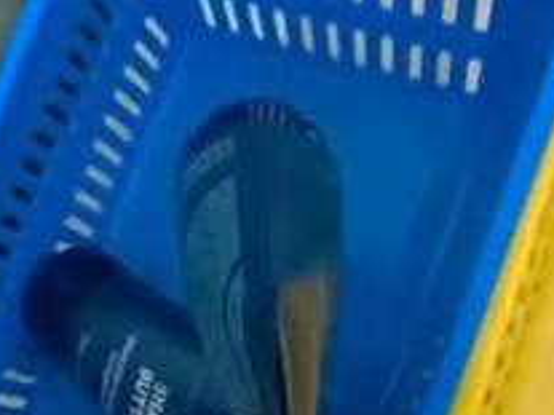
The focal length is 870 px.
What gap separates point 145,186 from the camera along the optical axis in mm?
236

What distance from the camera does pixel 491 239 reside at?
162 millimetres

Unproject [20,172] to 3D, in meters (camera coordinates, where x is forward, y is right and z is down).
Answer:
(0.199, -0.060, -0.008)

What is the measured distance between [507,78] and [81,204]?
0.107m

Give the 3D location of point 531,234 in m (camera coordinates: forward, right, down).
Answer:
(0.165, 0.046, 0.005)

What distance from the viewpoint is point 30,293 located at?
20.8cm

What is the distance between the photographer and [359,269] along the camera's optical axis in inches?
8.84

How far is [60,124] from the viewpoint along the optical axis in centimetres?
21.0

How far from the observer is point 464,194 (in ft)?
0.724

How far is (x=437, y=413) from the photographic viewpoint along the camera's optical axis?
0.156 m

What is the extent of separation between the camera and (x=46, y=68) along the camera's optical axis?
7.79 inches

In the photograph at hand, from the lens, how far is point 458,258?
21.3 cm

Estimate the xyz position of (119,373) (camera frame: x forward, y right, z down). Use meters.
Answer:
(0.188, -0.035, 0.037)
